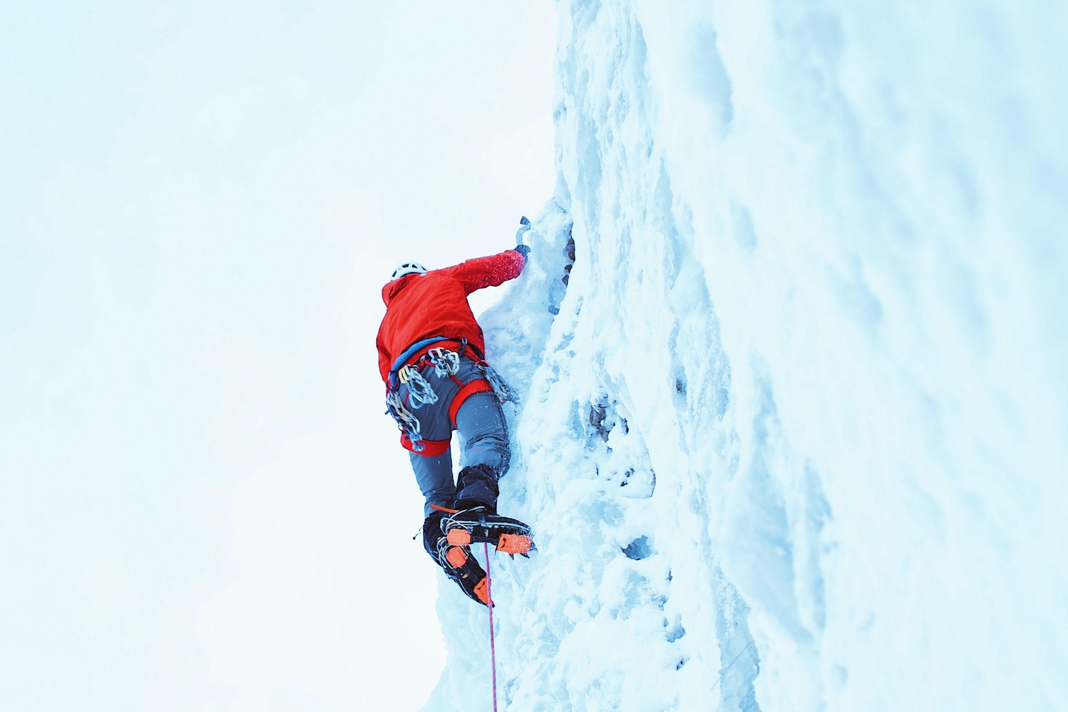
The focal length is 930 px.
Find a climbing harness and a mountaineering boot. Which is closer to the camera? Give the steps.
Climbing harness: at (422, 390), depth ≈ 325.1 cm
Mountaineering boot: at (455, 559), depth ≈ 292.9 cm
Compare the depths: 292.9 < 325.1
Closer: mountaineering boot
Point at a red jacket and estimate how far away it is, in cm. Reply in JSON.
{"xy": [438, 306], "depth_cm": 335.8}
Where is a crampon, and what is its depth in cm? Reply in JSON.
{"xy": [478, 535], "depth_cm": 282.6}
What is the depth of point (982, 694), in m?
1.271
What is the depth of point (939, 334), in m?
1.227
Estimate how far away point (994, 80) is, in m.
1.145
